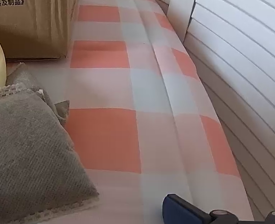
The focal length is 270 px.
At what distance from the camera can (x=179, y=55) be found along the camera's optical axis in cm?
29.5

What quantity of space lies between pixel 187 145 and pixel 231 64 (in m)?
0.19

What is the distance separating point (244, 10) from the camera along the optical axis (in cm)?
29.8

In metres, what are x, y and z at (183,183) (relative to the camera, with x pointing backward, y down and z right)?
(-0.168, 0.045, 0.031)

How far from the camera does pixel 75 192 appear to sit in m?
0.14

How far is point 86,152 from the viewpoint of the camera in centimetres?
17.2

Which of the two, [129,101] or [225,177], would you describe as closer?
[225,177]

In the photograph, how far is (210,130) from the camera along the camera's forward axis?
0.21m

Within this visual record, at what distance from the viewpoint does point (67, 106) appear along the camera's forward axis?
0.18 metres

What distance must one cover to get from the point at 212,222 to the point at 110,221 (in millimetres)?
67

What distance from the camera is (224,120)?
373 mm

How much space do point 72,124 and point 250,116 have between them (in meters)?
0.24

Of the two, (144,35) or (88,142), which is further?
(144,35)

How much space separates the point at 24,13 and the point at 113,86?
9.9 cm

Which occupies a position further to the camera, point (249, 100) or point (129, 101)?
point (249, 100)

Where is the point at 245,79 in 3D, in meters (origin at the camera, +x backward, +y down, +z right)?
(-0.325, -0.043, 0.140)

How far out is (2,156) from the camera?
0.13 m
